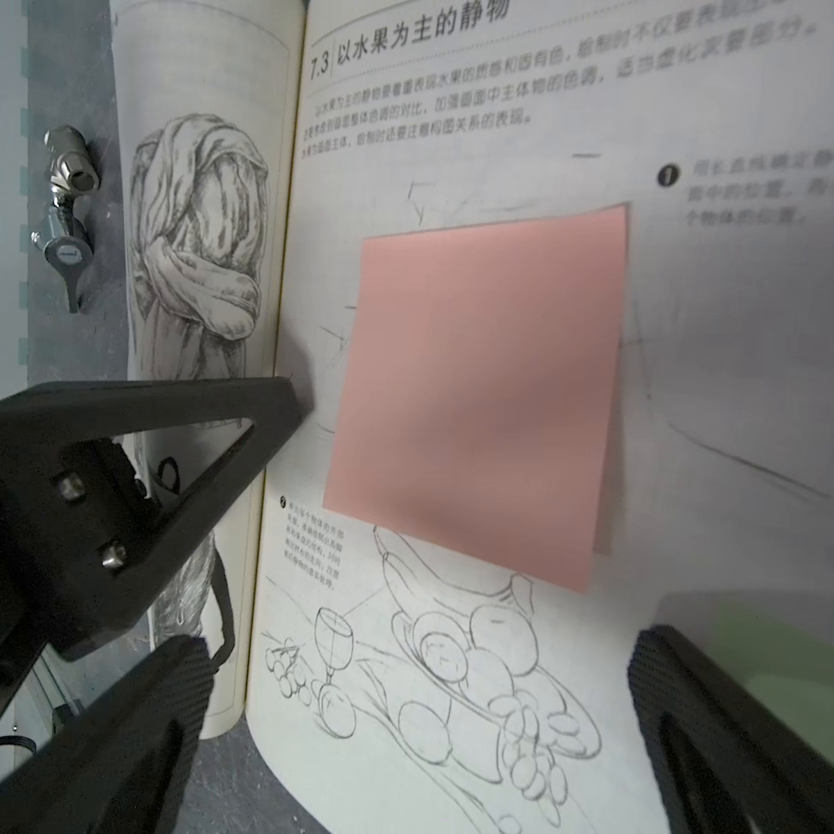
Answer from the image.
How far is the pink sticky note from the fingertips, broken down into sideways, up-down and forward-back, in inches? Right: 0.6 inches, up: 1.4 inches, forward: 1.8 inches
